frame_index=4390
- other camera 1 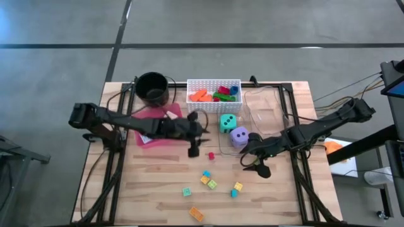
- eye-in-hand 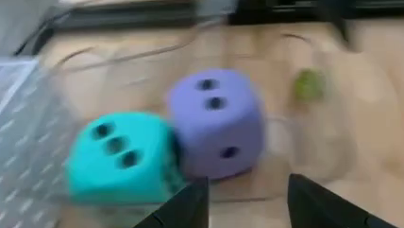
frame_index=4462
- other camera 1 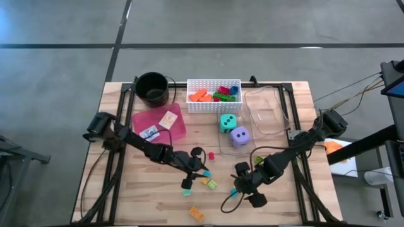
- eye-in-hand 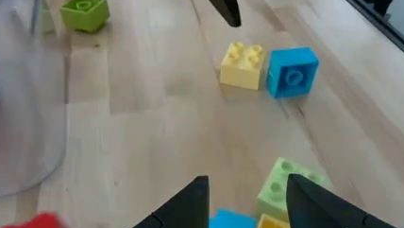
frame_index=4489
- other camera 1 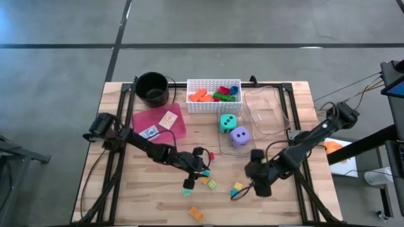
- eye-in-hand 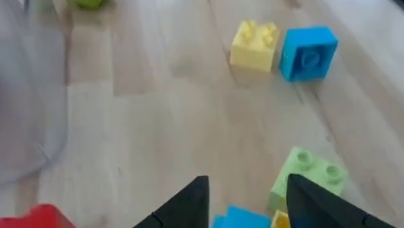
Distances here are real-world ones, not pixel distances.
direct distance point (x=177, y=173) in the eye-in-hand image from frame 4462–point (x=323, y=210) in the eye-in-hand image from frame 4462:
132 mm
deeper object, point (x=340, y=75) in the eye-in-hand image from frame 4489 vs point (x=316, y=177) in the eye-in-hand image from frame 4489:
point (x=340, y=75) in the eye-in-hand image from frame 4489
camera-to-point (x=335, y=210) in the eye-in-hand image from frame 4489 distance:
72 mm
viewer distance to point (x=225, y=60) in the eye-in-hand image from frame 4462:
247 mm
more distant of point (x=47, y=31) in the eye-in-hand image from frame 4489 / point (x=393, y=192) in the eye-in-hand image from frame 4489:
point (x=47, y=31) in the eye-in-hand image from frame 4489
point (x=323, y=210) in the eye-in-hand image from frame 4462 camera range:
72 mm
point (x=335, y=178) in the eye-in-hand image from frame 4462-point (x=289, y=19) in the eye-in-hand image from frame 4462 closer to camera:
point (x=335, y=178) in the eye-in-hand image from frame 4462
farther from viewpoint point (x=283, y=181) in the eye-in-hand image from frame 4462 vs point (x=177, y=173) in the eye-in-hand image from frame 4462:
point (x=177, y=173) in the eye-in-hand image from frame 4462
